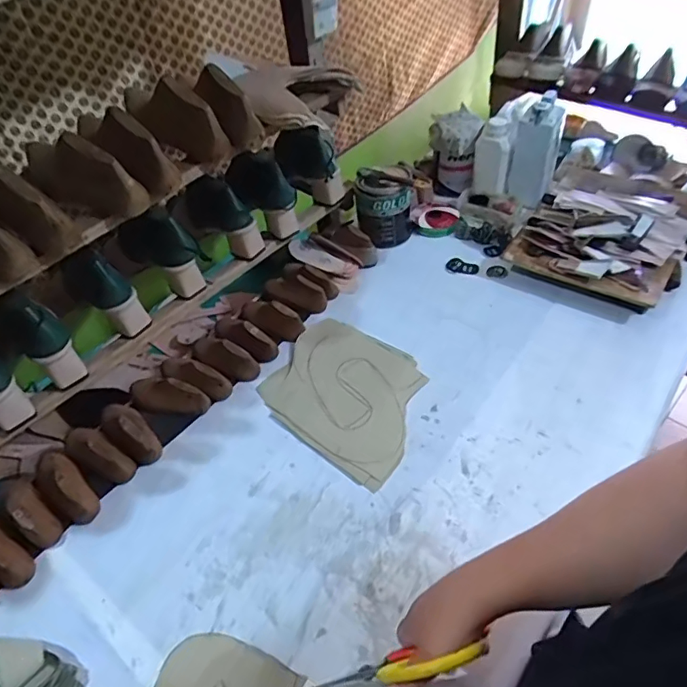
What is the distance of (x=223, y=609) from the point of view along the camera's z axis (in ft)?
2.030

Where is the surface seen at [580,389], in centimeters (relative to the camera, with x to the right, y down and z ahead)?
(35.5, 6.9, 78.0)

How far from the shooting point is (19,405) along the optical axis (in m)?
0.695

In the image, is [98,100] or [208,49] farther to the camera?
[208,49]

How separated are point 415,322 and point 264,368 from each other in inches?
10.65

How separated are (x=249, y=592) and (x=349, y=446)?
0.230 m

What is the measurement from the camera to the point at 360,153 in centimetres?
127.4

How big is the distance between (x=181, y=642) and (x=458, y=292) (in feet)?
2.241

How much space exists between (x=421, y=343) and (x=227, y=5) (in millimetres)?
788

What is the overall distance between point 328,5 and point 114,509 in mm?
839

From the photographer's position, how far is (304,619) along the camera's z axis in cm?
60.1

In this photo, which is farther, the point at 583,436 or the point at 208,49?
the point at 208,49

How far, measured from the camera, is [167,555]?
2.200 feet

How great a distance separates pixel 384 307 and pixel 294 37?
0.487m

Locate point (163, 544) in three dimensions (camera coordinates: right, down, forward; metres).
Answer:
(-0.235, 0.262, 0.680)

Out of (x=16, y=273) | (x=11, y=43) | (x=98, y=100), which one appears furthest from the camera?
(x=98, y=100)

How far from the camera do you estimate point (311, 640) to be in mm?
585

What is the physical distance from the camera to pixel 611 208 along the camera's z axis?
937mm

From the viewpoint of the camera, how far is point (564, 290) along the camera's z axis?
901mm

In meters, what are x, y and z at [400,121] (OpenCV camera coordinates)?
(0.130, -0.504, 1.180)

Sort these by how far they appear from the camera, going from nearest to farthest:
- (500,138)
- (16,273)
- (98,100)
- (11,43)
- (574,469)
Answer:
1. (16,273)
2. (574,469)
3. (11,43)
4. (98,100)
5. (500,138)

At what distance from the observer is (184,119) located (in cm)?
72.1

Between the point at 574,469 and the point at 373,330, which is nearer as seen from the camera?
the point at 574,469
